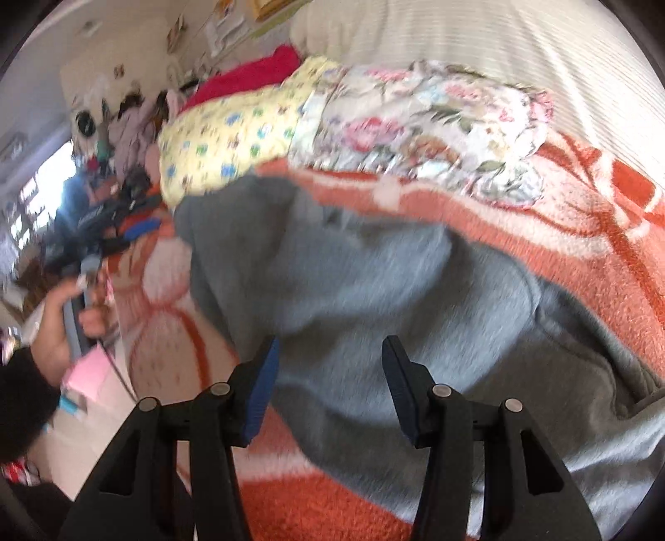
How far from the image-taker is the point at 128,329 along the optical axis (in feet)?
1.004

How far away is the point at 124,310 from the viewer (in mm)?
343

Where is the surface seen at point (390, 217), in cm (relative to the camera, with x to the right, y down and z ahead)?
(7.3, -6.8, 29.7)

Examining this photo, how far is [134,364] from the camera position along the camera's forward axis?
0.831 feet

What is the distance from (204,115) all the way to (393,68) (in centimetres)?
43.9

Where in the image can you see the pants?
(353,283)

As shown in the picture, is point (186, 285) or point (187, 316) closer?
point (187, 316)

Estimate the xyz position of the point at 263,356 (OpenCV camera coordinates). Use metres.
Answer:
(-0.027, 0.034, 0.097)

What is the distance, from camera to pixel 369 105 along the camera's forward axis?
374 millimetres

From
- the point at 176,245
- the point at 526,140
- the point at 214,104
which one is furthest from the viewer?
the point at 214,104

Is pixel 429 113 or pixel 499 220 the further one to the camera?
pixel 429 113

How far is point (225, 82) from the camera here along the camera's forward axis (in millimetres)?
541

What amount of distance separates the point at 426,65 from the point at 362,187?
33.0 centimetres

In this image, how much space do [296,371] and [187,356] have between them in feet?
0.524

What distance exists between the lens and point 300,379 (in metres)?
0.159

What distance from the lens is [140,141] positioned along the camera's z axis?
3.929 ft

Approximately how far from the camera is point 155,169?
1.917 feet

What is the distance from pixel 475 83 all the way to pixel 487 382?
0.446 metres
